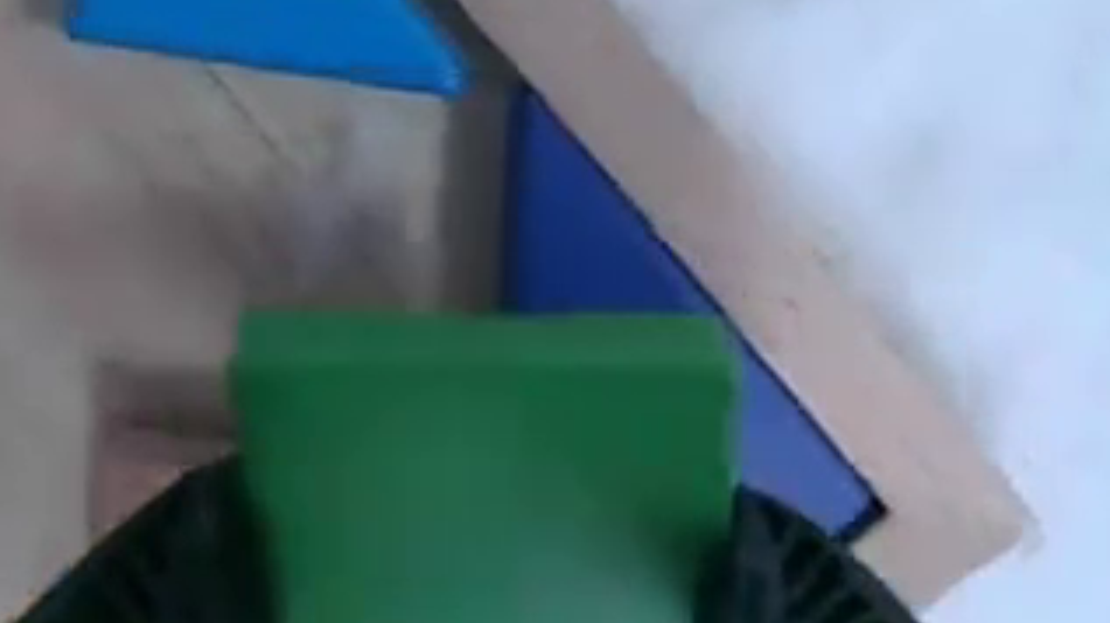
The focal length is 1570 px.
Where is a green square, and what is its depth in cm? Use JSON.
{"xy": [488, 491], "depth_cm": 12.1}
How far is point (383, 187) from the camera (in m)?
0.14
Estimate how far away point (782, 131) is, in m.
0.14
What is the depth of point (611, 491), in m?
0.12
